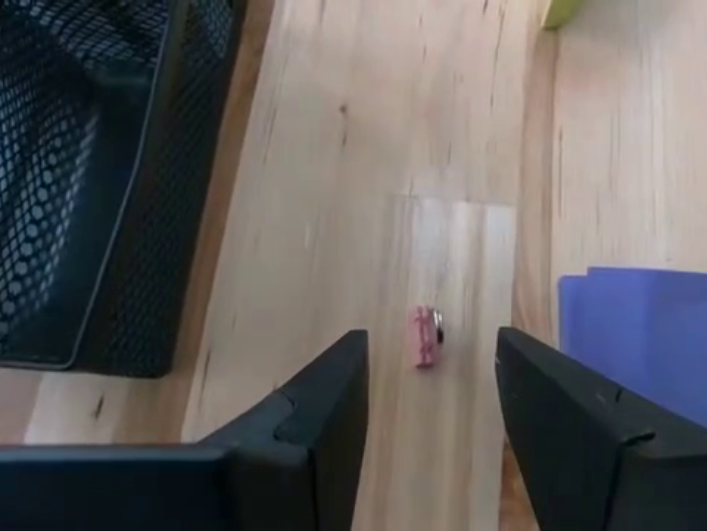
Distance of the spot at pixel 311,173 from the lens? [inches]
6.0 in.
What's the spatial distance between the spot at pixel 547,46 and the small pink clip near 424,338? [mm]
105 mm.
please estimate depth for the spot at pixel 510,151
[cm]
14.5 cm.
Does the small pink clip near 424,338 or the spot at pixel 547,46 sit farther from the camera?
The spot at pixel 547,46.
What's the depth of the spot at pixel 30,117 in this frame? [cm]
15.0 cm.
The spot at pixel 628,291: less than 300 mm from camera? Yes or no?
Yes.
